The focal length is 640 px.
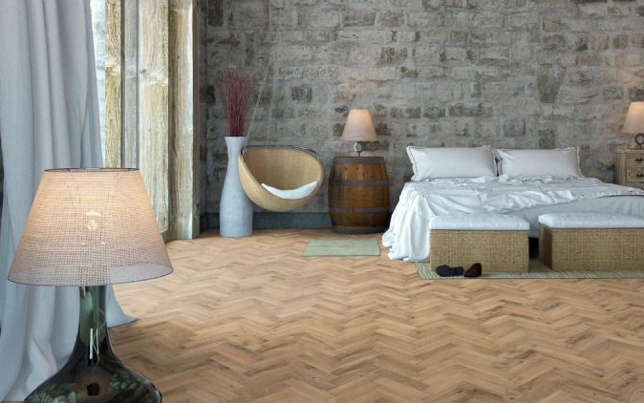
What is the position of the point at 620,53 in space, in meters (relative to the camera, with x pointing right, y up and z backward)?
(3.17, 1.57, -6.76)

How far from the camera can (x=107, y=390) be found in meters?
1.81

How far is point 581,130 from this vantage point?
269 inches

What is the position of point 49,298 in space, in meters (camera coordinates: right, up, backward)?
(-1.03, -0.37, -2.47)

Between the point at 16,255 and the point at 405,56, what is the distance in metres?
5.66

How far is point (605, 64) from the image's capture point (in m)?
6.77

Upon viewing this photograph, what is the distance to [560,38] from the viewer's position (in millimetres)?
6787

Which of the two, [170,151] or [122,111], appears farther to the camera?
[170,151]

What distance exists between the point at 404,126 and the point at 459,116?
594 millimetres

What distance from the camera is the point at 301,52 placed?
22.6 feet

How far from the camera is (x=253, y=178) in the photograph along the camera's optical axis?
5.68 meters

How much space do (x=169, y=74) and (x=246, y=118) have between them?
126 centimetres

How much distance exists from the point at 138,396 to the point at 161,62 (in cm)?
430

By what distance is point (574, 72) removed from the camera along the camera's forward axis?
680cm

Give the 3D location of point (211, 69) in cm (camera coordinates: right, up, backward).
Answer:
(-116, 140, -688)

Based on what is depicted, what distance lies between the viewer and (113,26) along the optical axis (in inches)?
178

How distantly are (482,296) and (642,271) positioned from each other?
1.40m

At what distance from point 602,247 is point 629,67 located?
10.7ft

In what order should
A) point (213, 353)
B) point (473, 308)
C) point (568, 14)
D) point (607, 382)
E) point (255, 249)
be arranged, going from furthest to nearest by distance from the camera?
point (568, 14)
point (255, 249)
point (473, 308)
point (213, 353)
point (607, 382)

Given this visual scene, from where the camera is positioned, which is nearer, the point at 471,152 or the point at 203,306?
the point at 203,306

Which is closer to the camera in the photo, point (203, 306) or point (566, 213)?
point (203, 306)

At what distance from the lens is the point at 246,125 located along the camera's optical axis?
6.96 metres

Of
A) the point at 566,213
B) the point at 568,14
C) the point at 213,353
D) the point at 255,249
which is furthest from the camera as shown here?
the point at 568,14
